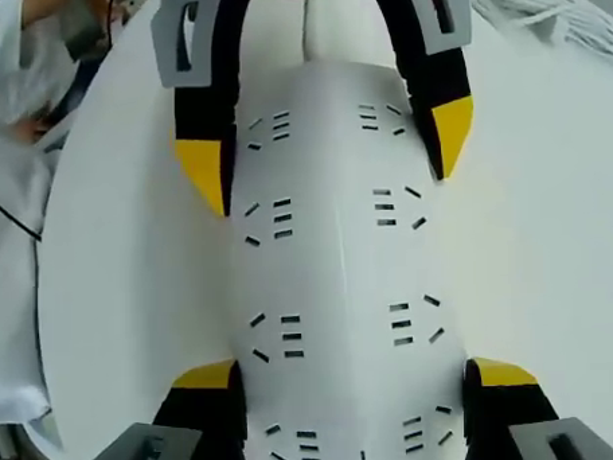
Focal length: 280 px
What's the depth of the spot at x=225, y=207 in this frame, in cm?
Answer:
Roughly 13.1 cm.
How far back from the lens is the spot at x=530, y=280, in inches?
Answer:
Its depth is about 4.5 in.
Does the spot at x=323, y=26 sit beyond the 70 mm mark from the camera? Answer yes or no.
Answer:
yes
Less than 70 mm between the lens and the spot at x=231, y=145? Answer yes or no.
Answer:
no
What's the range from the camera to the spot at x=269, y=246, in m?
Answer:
The camera is 0.109 m from the spot at x=269, y=246.
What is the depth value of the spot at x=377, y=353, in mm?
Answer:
89 mm from the camera.
